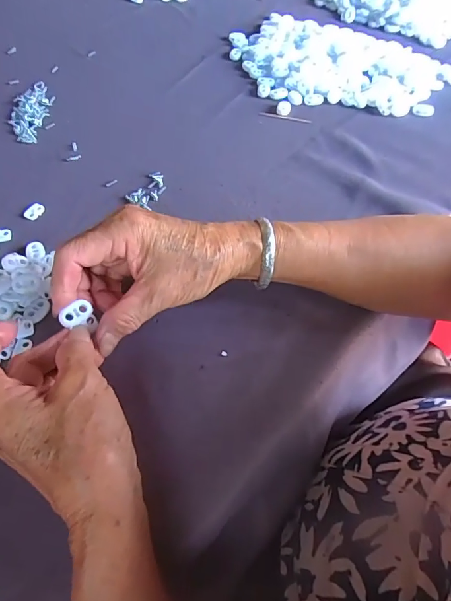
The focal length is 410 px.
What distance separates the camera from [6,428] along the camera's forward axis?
20.1 cm

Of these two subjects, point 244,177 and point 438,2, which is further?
point 438,2

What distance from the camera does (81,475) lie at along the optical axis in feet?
0.628

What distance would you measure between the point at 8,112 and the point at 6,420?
40.0 cm

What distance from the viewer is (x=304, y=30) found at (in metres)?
0.576

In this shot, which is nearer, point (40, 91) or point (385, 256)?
point (385, 256)

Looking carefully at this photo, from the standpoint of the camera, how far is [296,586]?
276 millimetres

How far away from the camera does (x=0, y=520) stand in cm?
24.7

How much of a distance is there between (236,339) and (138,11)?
1.911 ft

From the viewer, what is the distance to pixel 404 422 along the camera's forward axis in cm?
32.0

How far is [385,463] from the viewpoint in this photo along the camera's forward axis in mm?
279

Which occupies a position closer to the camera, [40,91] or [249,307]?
[249,307]

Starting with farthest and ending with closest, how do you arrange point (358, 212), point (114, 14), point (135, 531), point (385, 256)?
point (114, 14) > point (358, 212) > point (385, 256) > point (135, 531)

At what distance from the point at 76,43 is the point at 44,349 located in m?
0.500

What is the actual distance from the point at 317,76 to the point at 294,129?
99mm

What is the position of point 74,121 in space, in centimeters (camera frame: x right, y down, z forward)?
(-17.2, -20.3, 45.5)

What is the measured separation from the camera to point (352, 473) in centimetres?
29.1

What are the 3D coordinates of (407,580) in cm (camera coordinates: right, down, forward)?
(9.8, 15.1, 23.4)

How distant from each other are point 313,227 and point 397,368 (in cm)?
17.1

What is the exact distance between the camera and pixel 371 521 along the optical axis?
0.852 ft

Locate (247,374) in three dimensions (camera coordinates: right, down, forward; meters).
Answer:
(0.016, 0.054, 0.308)

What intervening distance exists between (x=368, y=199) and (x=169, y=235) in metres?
0.241

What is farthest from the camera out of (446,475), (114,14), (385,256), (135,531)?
(114,14)
